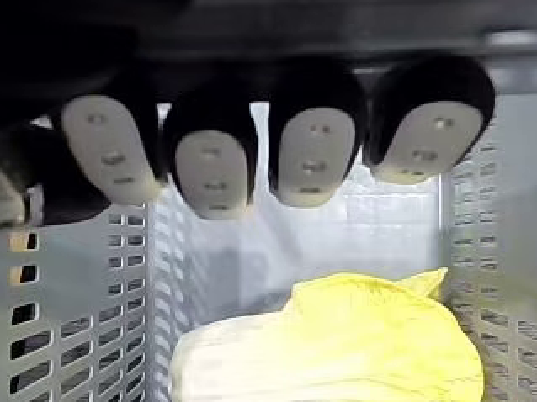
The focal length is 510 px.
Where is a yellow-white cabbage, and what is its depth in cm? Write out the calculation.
Position in the image: (339, 372)
Endpoints: (171, 377), (482, 362)
Size in the image = sqrt((482 - 171)**2 + (377 - 362)**2) = 311 px
Physical size ~ 20.2 cm
Distance = focal length * physical size / size in the image = 510 * 20.2 / 311 = 33.1 cm
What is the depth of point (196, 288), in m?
0.411
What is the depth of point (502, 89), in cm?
9.3
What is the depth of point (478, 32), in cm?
7.6
